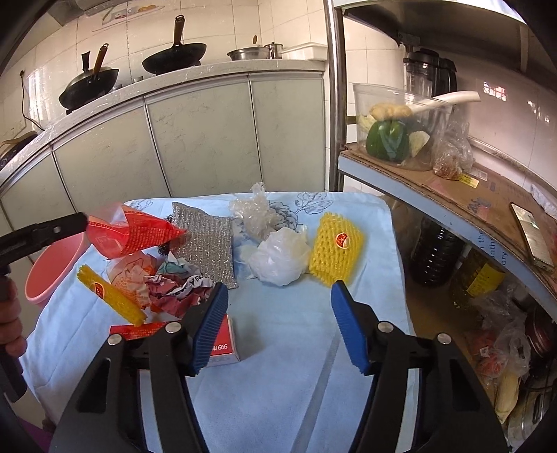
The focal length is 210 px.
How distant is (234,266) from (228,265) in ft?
0.036

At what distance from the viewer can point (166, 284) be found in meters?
0.157

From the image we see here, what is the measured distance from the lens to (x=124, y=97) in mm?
449

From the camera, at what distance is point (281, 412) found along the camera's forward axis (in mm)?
121

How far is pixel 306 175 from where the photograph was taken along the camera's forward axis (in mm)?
1055

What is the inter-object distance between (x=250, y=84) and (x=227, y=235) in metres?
0.690

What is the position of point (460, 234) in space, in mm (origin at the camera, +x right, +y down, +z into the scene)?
(300, 7, 261)

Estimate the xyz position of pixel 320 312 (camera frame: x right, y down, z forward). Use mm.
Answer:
(39, 79, 193)

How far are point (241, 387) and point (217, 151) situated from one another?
775mm

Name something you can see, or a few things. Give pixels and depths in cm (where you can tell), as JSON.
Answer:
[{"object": "yellow foam sleeve", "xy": [111, 296], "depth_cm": 15.0}, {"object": "red plastic bag", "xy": [136, 233], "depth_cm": 17.5}, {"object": "metal shelf rack", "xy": [406, 196], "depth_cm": 33.9}, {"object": "red box", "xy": [223, 335]}, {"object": "yellow foam net", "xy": [336, 244]}, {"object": "balled white bag", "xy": [279, 258], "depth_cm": 20.1}]

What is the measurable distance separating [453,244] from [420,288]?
186 millimetres

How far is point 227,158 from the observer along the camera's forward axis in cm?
79.1

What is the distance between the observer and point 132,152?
0.572 m

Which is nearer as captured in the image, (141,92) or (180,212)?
(180,212)

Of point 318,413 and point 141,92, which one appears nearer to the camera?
point 318,413

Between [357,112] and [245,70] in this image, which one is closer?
[357,112]

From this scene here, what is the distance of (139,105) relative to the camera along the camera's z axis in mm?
505

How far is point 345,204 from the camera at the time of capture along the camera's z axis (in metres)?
0.299
